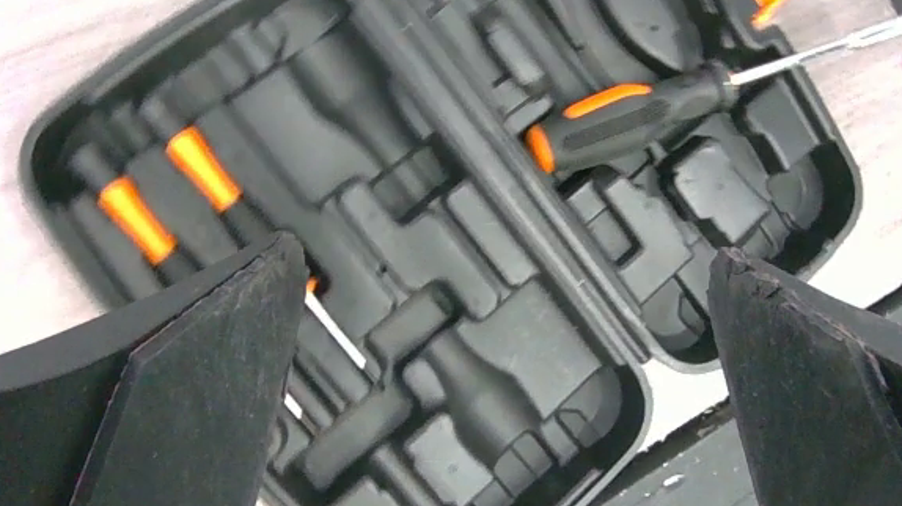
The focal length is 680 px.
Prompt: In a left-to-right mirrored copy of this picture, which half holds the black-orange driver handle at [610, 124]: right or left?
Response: left

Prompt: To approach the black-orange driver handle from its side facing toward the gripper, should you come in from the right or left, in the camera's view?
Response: left

